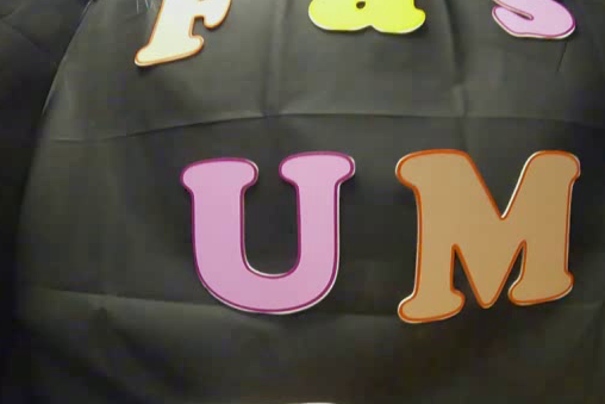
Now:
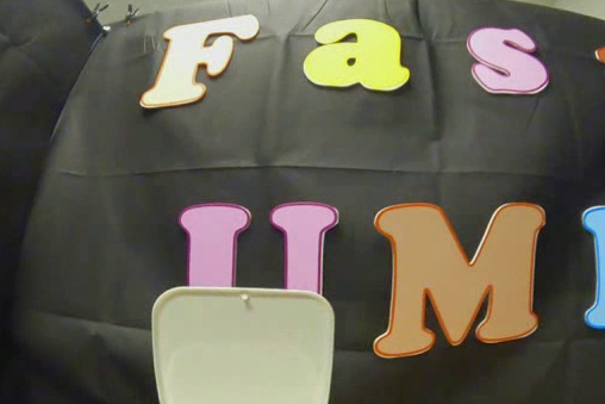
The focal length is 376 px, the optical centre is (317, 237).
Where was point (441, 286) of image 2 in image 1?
[470, 242]
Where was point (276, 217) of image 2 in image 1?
[286, 170]
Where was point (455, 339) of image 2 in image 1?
[486, 300]
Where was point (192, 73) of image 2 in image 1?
[188, 26]
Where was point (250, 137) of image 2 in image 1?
[254, 87]
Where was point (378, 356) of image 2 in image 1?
[402, 322]
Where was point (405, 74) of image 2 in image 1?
[420, 16]
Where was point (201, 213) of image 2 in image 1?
[205, 170]
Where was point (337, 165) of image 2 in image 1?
[351, 111]
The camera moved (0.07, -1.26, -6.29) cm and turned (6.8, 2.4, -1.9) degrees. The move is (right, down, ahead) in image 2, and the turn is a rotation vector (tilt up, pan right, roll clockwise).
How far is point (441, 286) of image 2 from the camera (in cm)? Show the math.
Match in image 1: (470, 242)
Lens distortion: too large to triangulate
Estimated depth ≈ 62.1 cm
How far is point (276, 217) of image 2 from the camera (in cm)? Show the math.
Match in image 1: (286, 170)
Lens distortion: too large to triangulate
Estimated depth ≈ 68.5 cm
